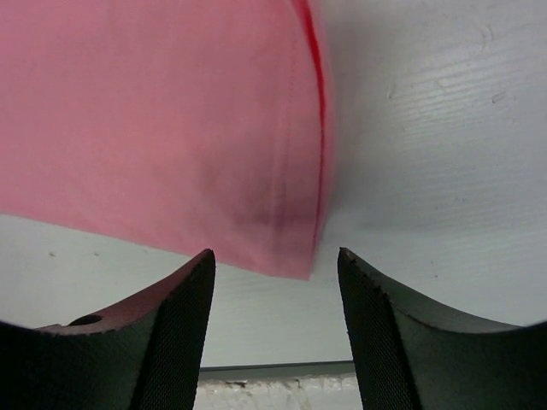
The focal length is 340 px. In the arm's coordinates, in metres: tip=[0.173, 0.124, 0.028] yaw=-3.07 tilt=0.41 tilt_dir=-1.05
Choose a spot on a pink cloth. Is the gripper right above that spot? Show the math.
Pink cloth: pixel (166, 124)
Going straight down, the gripper lands at: (285, 227)
Gap right in the picture: about -0.054 m
Gap up in the picture: about 0.050 m
Picture right, in the arm's axes = (cos(yaw), sin(yaw)) = (cos(-3.07), sin(-3.07)) = (-0.997, -0.072)
Picture up, in the arm's axes = (-sin(yaw), cos(yaw)) = (0.072, -0.997)
Move = gap right * picture right + gap up * picture up = -0.054 * (-0.997, -0.072) + 0.050 * (0.072, -0.997) = (0.057, -0.046) m
New position = tip + move = (0.173, 0.124) + (0.057, -0.046) = (0.230, 0.078) m
Length of the move = sqrt(0.057^2 + (-0.046)^2) = 0.073 m
Lined up (within 0.02 m)? 0.073 >= 0.02, so no
